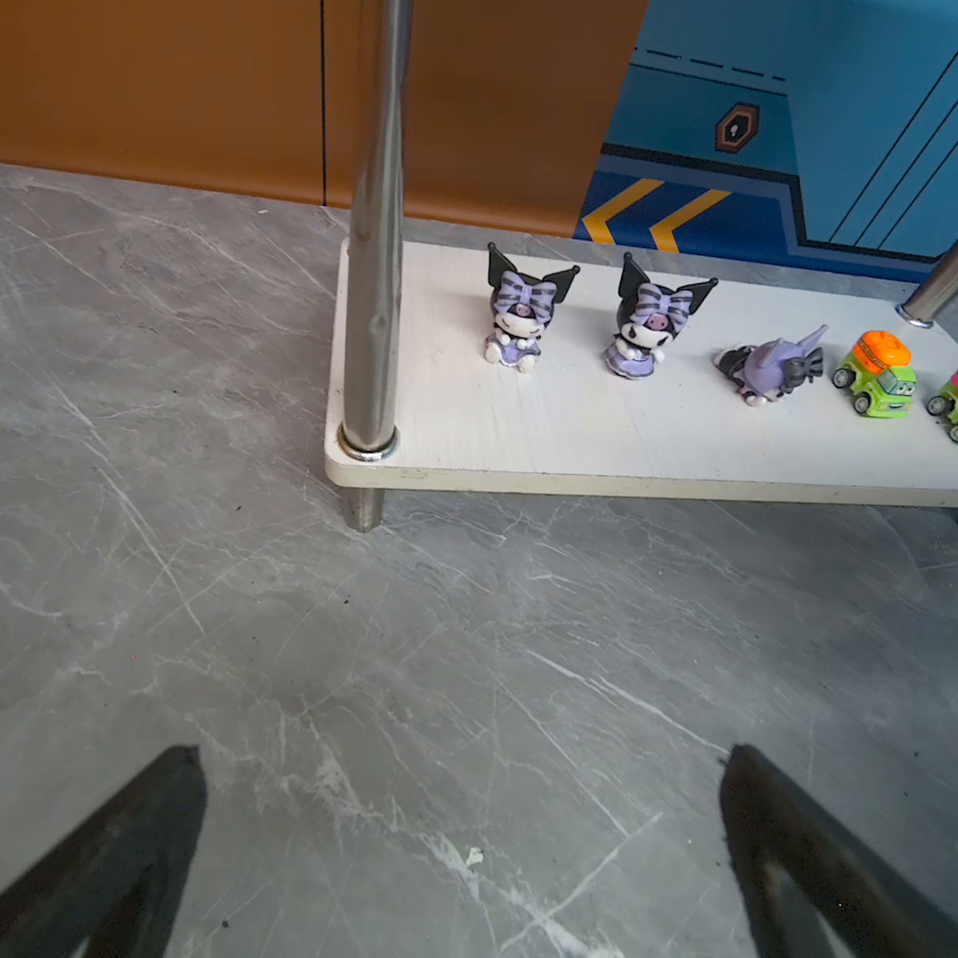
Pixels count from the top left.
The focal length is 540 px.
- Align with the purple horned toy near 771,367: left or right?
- Easy: right.
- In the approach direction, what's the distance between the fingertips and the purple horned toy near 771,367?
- Approximately 246mm.
